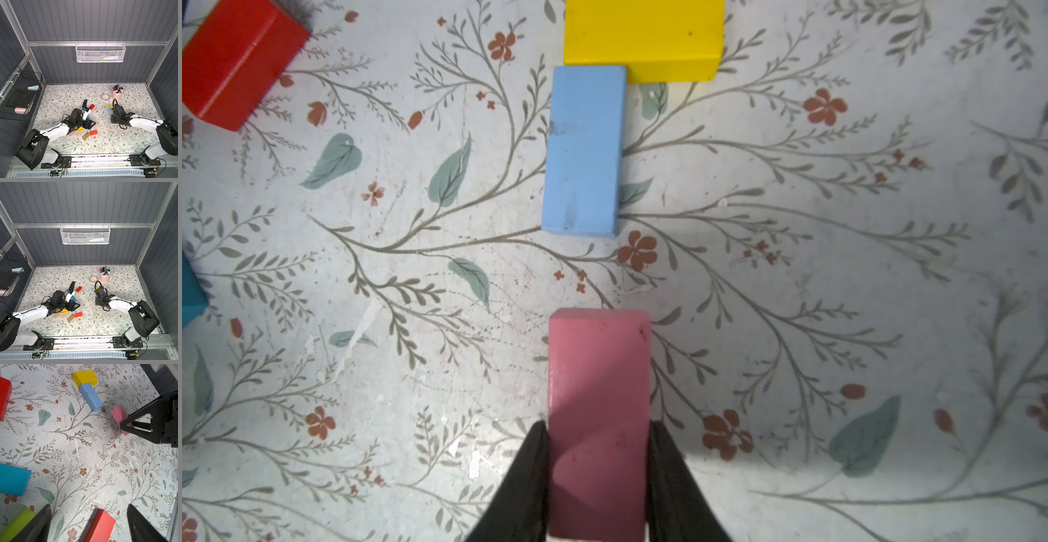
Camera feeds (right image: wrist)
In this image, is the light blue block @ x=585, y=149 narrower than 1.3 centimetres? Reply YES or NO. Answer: NO
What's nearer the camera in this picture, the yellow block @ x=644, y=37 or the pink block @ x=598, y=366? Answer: pink block
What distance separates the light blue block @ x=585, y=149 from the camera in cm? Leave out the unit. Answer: 11.6
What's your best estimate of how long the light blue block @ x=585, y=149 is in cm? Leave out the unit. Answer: 6.2
